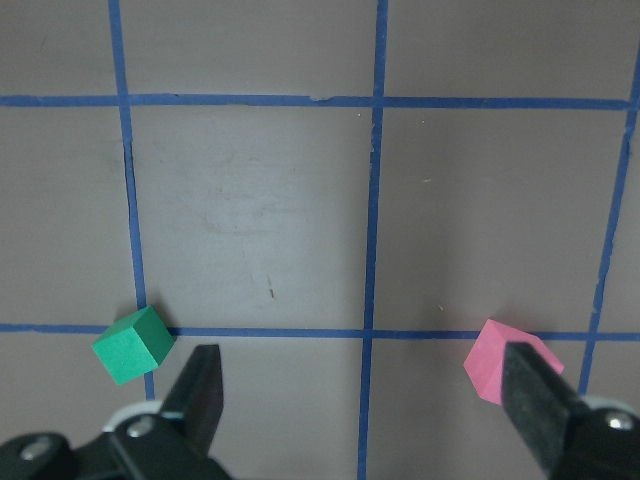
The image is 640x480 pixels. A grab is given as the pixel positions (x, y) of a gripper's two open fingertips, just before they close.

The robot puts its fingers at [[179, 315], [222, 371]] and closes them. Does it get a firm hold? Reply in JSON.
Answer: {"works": false, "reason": "misses"}

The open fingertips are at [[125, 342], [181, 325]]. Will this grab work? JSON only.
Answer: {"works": false, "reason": "finger_hits_object"}

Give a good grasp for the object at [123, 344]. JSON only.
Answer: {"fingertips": [[118, 308], [153, 373]]}

